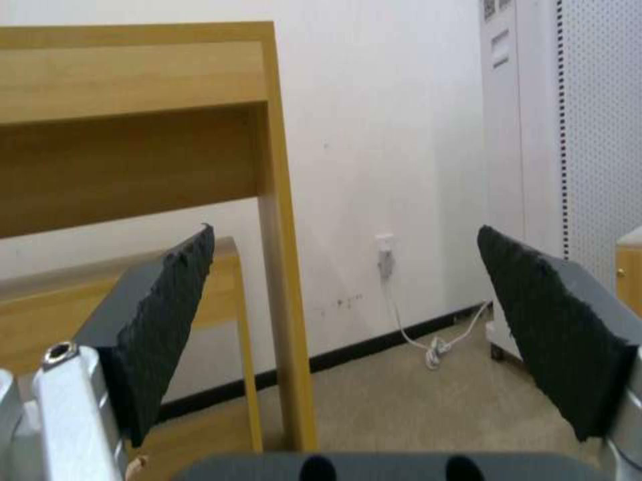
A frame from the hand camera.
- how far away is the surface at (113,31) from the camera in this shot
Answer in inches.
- It's roughly 19.1 inches from the lens.
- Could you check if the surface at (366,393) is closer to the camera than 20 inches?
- nope
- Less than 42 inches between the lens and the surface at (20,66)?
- yep
